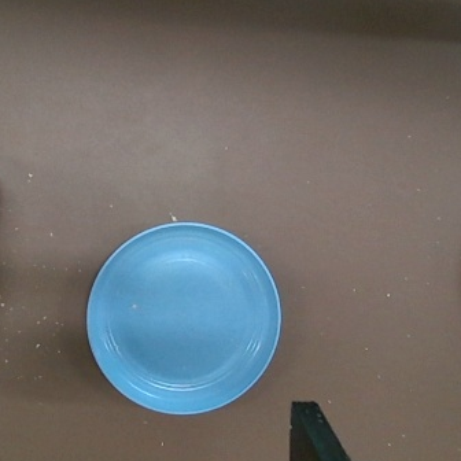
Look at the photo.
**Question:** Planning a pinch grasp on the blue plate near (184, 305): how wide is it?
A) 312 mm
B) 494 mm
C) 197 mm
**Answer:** C

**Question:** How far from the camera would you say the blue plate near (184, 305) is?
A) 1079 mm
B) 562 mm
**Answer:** B

